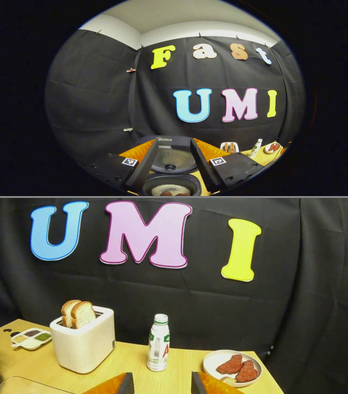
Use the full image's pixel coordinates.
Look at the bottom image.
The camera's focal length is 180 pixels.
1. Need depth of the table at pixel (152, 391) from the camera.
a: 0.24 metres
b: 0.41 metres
b
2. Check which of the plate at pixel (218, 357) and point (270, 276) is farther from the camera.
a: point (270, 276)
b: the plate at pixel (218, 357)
a
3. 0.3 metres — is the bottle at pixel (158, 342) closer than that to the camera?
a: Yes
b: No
b
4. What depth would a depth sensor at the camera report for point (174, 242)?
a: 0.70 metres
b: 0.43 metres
a
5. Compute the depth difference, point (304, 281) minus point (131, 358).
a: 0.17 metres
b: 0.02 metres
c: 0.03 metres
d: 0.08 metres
a
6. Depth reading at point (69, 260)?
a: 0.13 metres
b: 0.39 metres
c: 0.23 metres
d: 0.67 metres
d
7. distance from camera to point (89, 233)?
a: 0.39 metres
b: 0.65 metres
b
